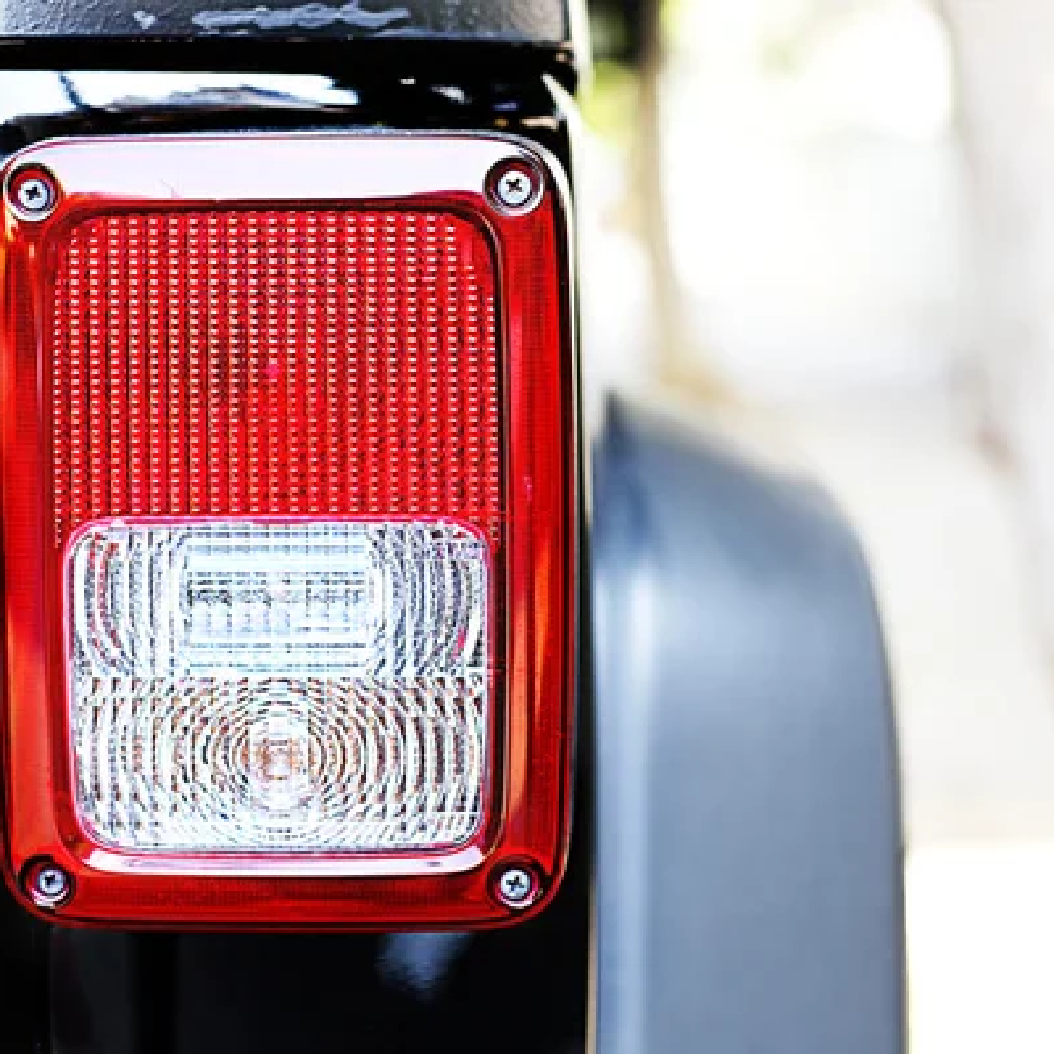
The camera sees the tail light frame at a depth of 73.7 centimeters.
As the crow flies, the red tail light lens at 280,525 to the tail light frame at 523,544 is 6.6 centimeters.
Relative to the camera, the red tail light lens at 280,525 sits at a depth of 73.7 centimeters.
